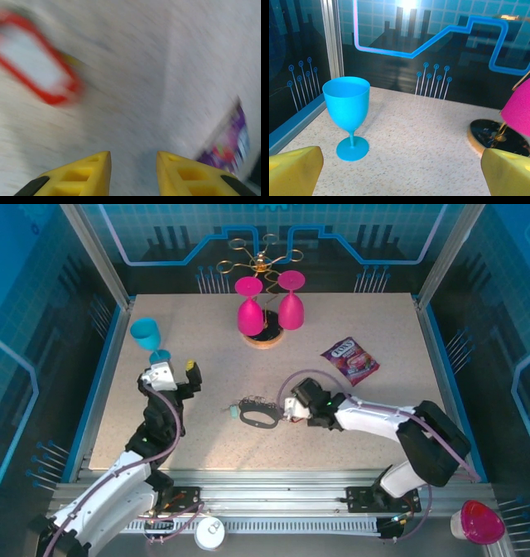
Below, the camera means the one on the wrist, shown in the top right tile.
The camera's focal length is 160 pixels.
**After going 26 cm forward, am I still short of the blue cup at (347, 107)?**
no

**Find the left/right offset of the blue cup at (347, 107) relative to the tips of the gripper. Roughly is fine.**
left: 9 cm

